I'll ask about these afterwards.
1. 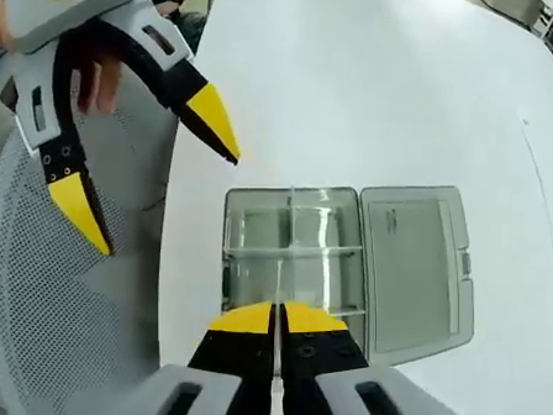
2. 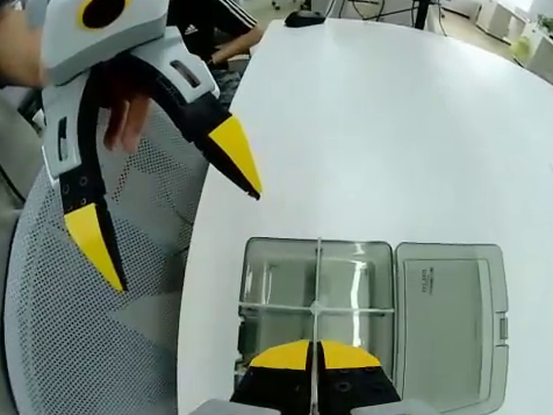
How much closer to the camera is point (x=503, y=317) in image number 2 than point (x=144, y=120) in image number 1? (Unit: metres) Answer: 0.144m.
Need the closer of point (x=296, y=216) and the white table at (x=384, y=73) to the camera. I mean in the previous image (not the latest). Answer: Point (x=296, y=216).
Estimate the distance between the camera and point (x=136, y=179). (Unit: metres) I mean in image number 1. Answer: Around 0.270m.
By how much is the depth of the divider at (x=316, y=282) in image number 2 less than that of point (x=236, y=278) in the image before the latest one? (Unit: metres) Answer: 0.032m.
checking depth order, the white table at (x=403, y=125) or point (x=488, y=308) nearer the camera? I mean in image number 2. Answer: Point (x=488, y=308).
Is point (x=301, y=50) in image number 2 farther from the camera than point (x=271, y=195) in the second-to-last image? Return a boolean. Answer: True
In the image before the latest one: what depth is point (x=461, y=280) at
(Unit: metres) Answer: Around 0.205m.
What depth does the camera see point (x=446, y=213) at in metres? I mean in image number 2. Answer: Around 0.225m.
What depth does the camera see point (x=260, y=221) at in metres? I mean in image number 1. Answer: Around 0.263m.
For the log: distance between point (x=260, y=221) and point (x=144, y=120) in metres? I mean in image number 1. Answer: Around 0.186m.
